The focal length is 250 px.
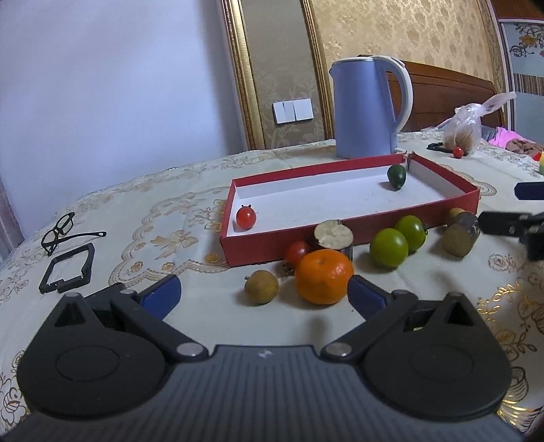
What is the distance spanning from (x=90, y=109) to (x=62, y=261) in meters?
0.815

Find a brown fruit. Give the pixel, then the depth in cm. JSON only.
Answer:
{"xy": [261, 286], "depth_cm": 18.8}

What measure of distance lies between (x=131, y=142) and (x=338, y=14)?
1.154 metres

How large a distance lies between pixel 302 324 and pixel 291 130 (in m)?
0.962

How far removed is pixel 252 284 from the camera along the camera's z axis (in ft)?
0.625

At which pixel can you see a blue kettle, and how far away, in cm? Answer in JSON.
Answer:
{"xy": [367, 109], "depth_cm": 47.2}

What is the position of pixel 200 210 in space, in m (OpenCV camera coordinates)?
(-0.101, -0.007, 0.392)

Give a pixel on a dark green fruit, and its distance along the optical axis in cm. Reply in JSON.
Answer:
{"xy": [396, 176], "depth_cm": 33.7}

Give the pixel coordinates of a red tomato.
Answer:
(298, 252)

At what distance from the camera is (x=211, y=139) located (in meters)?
1.027

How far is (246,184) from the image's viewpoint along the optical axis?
15.87 inches

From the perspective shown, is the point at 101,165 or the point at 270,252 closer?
the point at 270,252

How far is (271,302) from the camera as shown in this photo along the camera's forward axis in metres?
0.194

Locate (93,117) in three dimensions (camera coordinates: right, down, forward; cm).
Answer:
(-71.3, -40.6, 82.4)

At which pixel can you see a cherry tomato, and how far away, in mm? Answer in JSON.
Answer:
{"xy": [245, 217], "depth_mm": 304}

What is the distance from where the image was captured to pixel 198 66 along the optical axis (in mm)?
898

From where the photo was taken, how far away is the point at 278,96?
959 millimetres

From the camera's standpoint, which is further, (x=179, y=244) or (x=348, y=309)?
(x=179, y=244)

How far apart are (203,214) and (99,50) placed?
97.6 centimetres

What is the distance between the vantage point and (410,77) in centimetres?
108.2

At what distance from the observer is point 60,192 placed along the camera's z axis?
2.832ft

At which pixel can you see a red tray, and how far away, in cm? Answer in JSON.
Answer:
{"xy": [272, 245], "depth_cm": 23.7}
